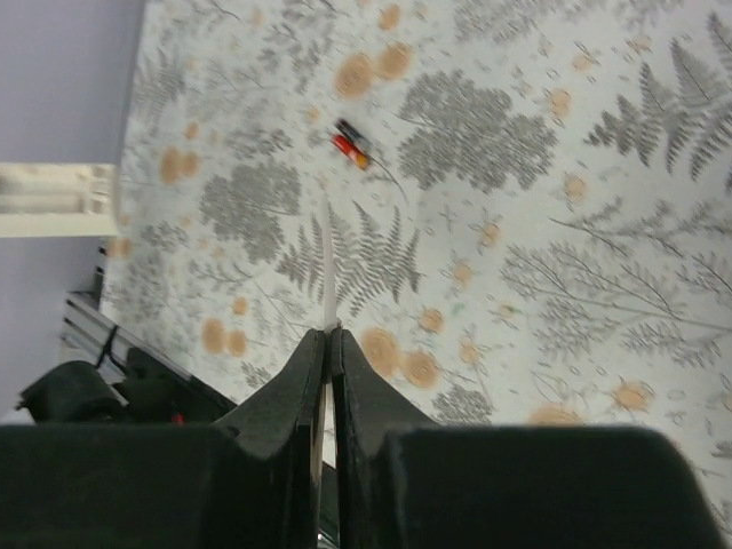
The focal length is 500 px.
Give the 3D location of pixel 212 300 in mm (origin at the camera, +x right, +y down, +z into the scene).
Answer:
(-171, 28, 536)

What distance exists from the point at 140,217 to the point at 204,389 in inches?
9.77

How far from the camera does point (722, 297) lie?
28.3 centimetres

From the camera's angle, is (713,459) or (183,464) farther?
(713,459)

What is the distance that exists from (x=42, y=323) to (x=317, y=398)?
2.647 feet

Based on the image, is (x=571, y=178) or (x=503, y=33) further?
(x=503, y=33)

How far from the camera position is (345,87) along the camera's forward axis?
1.432 feet

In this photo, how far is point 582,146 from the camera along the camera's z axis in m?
0.325

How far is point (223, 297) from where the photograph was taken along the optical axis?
1.726ft

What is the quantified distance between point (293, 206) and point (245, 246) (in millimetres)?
76

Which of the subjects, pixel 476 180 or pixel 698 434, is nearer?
pixel 698 434

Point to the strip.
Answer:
[331,269]

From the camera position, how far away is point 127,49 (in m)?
0.682

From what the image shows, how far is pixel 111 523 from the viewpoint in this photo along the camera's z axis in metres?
0.029

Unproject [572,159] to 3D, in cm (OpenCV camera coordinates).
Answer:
(13.2, -7.4, 32.9)

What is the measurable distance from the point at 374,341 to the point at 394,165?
0.476 ft

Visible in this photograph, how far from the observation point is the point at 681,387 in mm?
292

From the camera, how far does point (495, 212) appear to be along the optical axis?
357 mm
